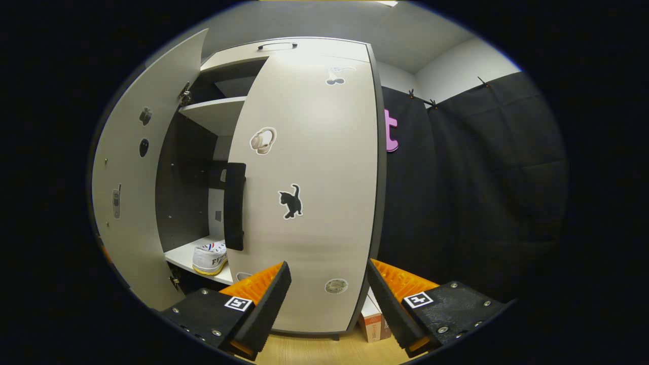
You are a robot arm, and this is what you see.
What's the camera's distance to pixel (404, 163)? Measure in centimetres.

About 68.8 centimetres

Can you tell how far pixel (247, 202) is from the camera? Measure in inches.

About 8.8 inches

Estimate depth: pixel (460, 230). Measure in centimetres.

About 53.2 centimetres

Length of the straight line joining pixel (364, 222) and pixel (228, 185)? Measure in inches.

About 8.2 inches

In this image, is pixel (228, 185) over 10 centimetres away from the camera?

Yep

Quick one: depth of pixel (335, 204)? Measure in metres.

About 0.239 metres

